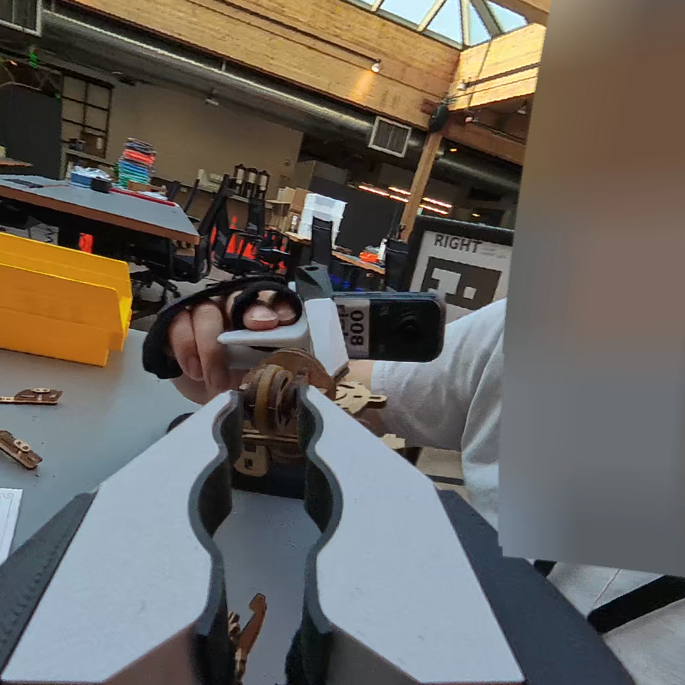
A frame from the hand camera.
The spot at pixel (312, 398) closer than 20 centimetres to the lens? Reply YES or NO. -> YES
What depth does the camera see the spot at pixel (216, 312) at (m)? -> The camera sees the spot at pixel (216, 312) at a depth of 0.296 metres.
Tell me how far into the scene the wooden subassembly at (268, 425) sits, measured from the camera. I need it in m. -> Along the camera's viewing axis, the wooden subassembly at (268, 425) is 0.149 metres out.
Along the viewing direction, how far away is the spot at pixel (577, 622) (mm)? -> The spot at pixel (577, 622) lies at roughly 70 millimetres from the camera.
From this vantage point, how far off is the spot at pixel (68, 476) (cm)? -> The spot at pixel (68, 476) has a depth from the camera of 36.9 centimetres.
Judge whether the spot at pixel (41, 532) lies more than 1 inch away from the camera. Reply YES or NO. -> YES
